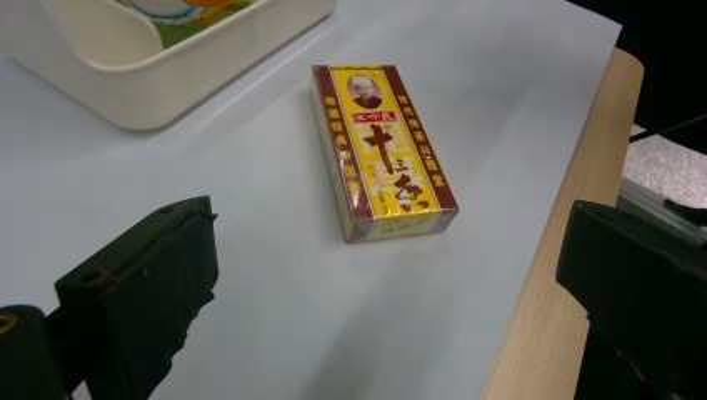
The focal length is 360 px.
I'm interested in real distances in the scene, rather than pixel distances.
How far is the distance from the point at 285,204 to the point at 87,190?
0.101 metres

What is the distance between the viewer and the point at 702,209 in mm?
1090

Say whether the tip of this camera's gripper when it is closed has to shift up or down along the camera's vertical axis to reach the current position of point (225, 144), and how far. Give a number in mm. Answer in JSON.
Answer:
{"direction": "up", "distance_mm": 40}

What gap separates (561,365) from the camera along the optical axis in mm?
186

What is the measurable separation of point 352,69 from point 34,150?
0.187 meters

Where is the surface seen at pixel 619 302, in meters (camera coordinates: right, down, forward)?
(0.049, 0.019, 0.066)

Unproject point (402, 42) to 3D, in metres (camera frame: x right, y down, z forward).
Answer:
(0.043, -0.135, 0.309)

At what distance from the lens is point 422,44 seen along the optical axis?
0.313 m

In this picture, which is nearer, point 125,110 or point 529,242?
point 125,110

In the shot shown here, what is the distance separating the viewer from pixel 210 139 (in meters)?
0.217

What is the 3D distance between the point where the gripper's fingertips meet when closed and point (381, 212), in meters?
0.066

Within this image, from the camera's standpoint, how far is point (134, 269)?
61 millimetres

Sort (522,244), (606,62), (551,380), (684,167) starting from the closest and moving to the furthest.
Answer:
1. (551,380)
2. (522,244)
3. (606,62)
4. (684,167)

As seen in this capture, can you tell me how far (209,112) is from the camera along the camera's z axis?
0.749 feet

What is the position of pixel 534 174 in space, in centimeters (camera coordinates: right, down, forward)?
(12.5, -1.7, 24.7)

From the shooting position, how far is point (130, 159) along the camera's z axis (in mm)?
200

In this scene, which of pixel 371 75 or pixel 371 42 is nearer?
pixel 371 75

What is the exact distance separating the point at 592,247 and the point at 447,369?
0.117 m

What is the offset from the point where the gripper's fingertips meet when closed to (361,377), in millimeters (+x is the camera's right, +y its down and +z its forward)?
(-7, 71, 45)

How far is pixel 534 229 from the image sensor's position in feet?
0.723

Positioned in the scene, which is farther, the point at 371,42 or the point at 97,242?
the point at 371,42

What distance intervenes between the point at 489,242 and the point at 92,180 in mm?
220

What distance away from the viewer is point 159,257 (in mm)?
67

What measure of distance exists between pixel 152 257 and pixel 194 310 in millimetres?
18

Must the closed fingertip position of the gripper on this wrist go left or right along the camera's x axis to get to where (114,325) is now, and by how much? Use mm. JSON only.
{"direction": "left", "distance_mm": 48}

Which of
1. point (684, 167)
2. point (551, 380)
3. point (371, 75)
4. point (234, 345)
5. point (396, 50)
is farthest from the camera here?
point (684, 167)
